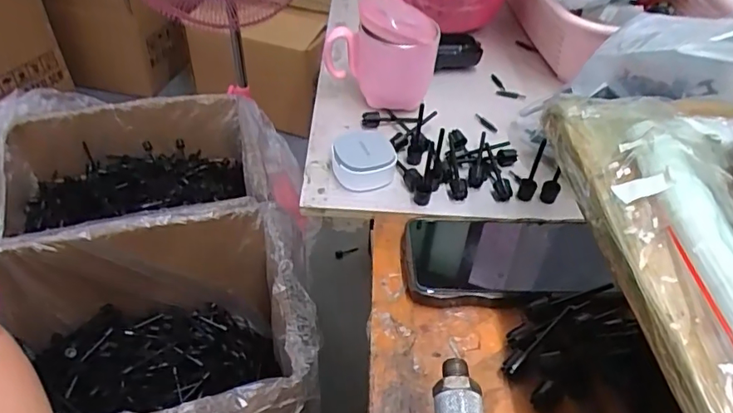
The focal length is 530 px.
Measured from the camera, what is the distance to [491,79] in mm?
613

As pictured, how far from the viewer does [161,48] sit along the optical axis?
5.703 ft

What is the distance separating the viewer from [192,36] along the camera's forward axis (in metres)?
1.580

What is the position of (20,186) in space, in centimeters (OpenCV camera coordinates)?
(-65.7, -3.8, 100.9)

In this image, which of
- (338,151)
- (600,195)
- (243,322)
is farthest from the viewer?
(243,322)

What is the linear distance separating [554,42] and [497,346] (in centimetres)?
39.0

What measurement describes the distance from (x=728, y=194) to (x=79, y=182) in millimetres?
1092

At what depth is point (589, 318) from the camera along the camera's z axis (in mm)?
354

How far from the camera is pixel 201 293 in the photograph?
0.885m

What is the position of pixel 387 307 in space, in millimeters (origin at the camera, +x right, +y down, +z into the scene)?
(15, 73, 380)

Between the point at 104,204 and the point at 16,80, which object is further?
the point at 16,80

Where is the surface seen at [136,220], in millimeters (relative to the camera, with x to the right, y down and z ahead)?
(-335, 21, 774)

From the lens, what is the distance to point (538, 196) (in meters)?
0.470

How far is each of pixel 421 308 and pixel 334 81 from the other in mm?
293

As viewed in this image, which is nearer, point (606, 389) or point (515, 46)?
point (606, 389)

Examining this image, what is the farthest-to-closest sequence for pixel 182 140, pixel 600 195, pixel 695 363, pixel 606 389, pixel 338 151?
1. pixel 182 140
2. pixel 338 151
3. pixel 606 389
4. pixel 600 195
5. pixel 695 363

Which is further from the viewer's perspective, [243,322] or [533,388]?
[243,322]

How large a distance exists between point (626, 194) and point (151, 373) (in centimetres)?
77.2

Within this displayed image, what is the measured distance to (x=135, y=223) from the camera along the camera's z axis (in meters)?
0.772

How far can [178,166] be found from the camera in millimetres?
1020

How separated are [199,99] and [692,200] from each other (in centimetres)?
93.8

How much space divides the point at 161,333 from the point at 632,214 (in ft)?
2.589

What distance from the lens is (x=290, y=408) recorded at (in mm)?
616
